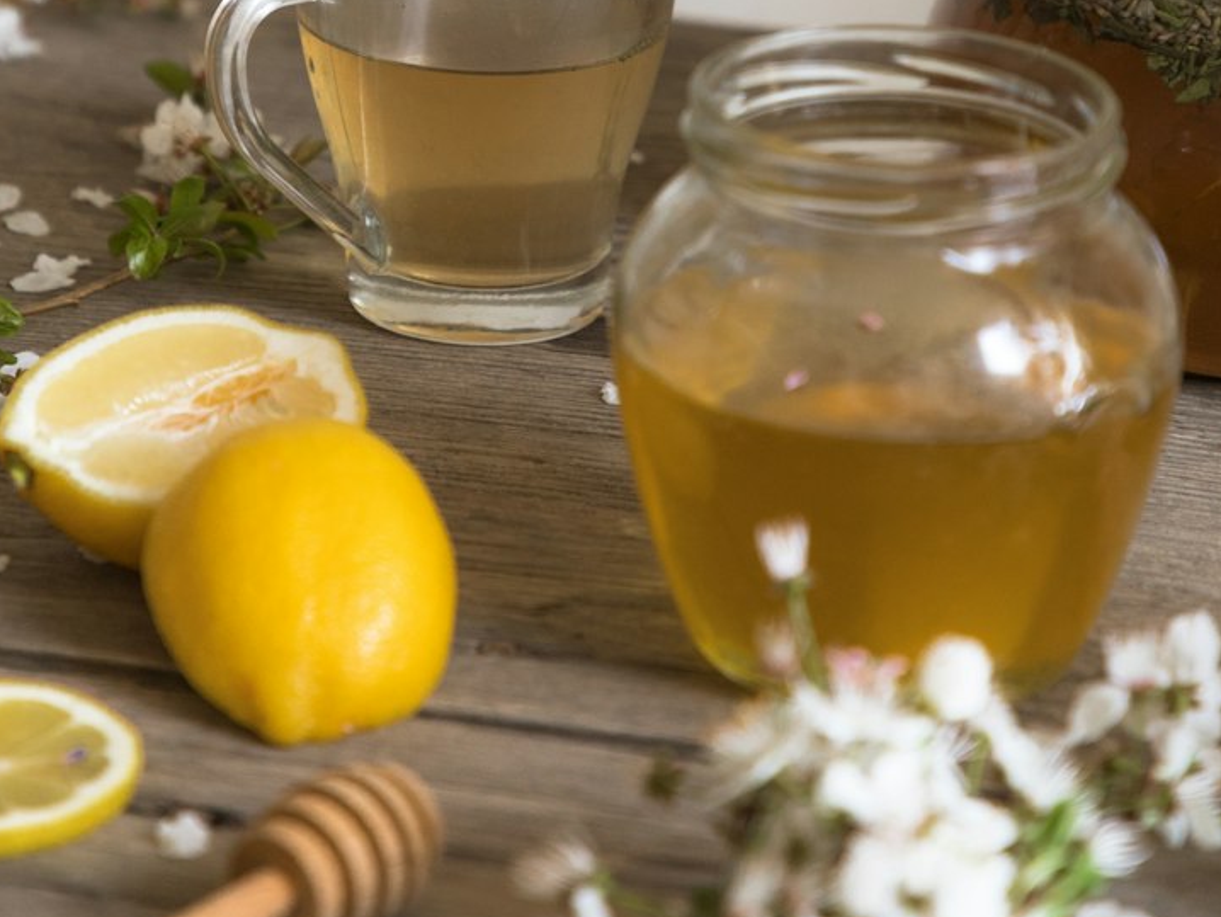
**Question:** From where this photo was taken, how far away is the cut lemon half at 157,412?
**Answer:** ~66.9 centimeters

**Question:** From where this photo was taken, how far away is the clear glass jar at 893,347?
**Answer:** ~59.1 centimeters

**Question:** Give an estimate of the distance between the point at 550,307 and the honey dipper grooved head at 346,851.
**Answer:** ~21.5 centimeters

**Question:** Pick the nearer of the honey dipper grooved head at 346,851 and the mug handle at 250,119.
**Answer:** the honey dipper grooved head

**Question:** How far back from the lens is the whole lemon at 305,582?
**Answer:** ~60.2 centimeters

